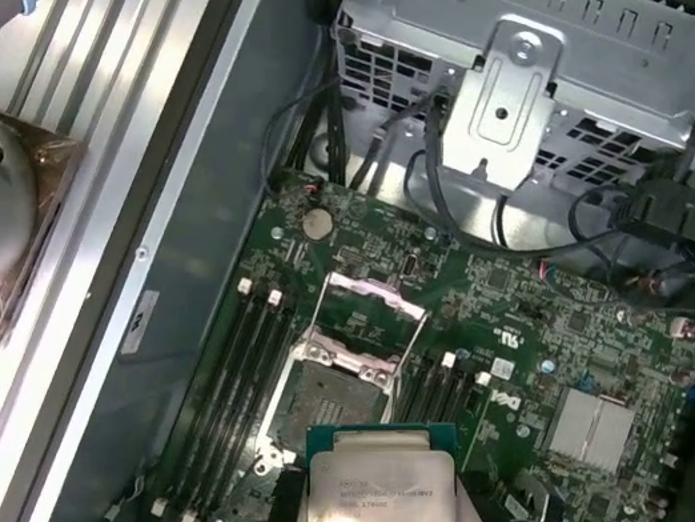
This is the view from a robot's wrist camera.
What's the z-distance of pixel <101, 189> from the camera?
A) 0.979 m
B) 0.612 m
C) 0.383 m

C) 0.383 m

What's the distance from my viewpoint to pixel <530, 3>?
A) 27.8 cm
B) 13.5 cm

A) 27.8 cm

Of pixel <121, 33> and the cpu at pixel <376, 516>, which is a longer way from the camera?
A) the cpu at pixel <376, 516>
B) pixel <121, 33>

B) pixel <121, 33>

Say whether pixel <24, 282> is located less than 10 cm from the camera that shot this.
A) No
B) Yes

A) No

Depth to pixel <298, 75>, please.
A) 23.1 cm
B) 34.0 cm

B) 34.0 cm

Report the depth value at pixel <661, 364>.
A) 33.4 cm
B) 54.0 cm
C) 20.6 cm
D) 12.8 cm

A) 33.4 cm

